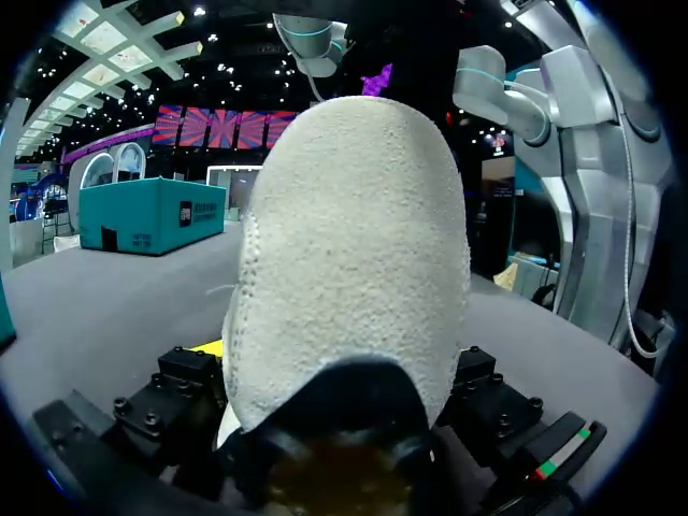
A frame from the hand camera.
**Question:** Need to know the nearer one: the point at (520,240) or the point at (273,118).
[1] the point at (520,240) [2] the point at (273,118)
**Answer:** [1]

**Question:** Could you estimate how far the point at (355,142) is from the camera?
[1] 3 cm [2] 1 cm [3] 5 cm [4] 11 cm
**Answer:** [3]

**Question:** In terms of depth, which comes first from the camera: the point at (198,225) or the point at (213,144)?
[1] the point at (213,144) [2] the point at (198,225)
**Answer:** [2]

**Question:** ok so the point at (518,362) and the point at (212,260), which one is further away from the camera in this shot
[1] the point at (212,260) [2] the point at (518,362)
**Answer:** [1]

**Question:** I need the actual distance from the point at (273,118) to the point at (355,142), not the on-screen one.
[1] 647 cm [2] 1831 cm [3] 1089 cm [4] 385 cm
**Answer:** [1]

